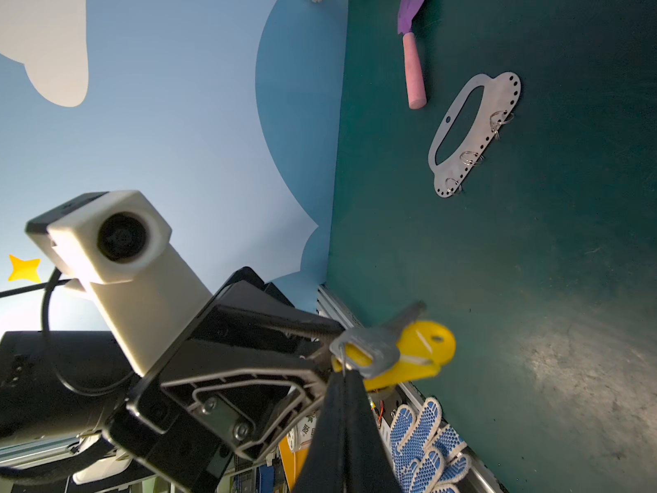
The distance from the camera to the surface at (299, 290) comes out to 31 inches.
The range from the camera to the surface at (374, 256) is 21 inches.
Depth-wise, of the surface at (37, 358) and the surface at (302, 247), the nearer is the surface at (37, 358).
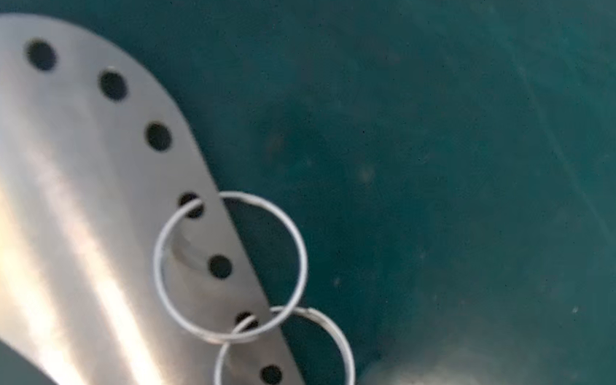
The distance from the camera to the surface at (122, 359) comes out to 3 inches.
The range from the camera to the surface at (532, 197) is 3 inches.
